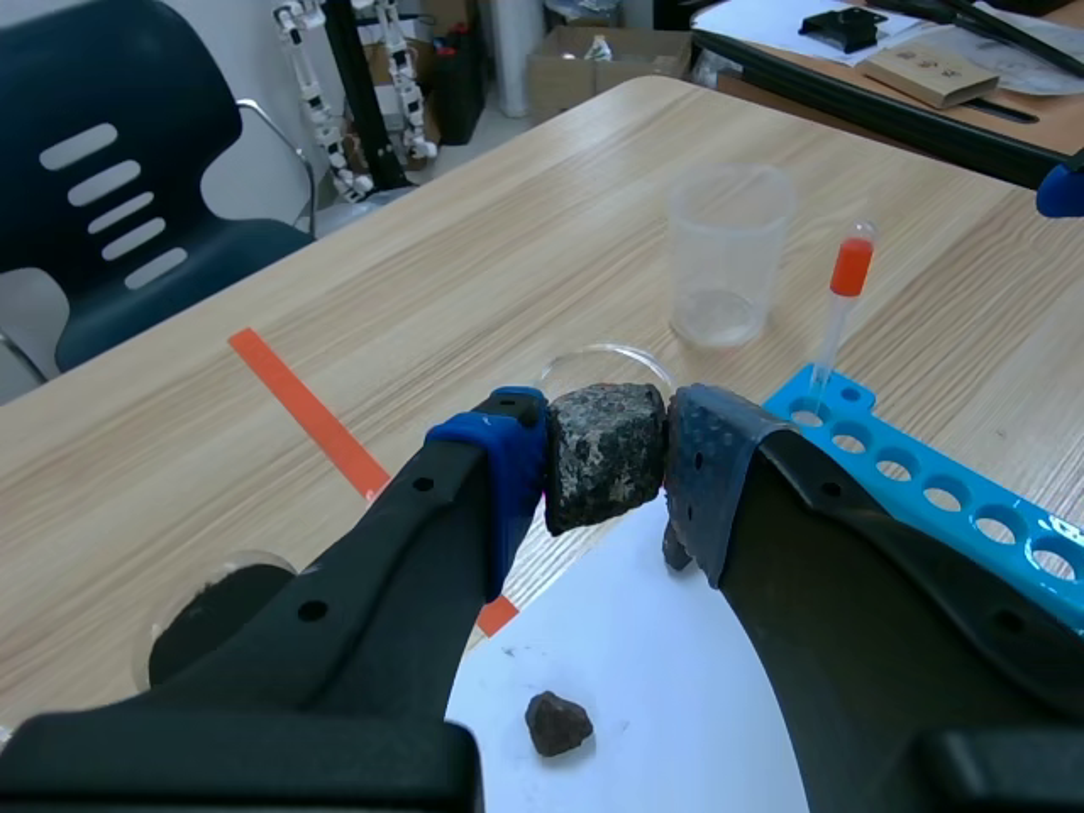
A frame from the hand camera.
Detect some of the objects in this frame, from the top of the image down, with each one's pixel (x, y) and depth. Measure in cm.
cardboard box: [424, 53]; 202.3 cm
white paper sheet: [1020, 71]; 65.4 cm
cardboard box: [925, 73]; 64.1 cm
cardboard box: [559, 80]; 209.9 cm
dark blue chair: [116, 114]; 91.2 cm
cardboard box: [393, 122]; 197.1 cm
clear plastic cup: [729, 224]; 43.9 cm
test tube with red cap: [854, 256]; 26.1 cm
clear petri dish: [593, 363]; 44.9 cm
red tape strip: [346, 453]; 41.6 cm
blue test tube rack: [920, 486]; 28.2 cm
clear petri dish: [192, 586]; 36.3 cm
white paper sheet: [685, 710]; 29.9 cm

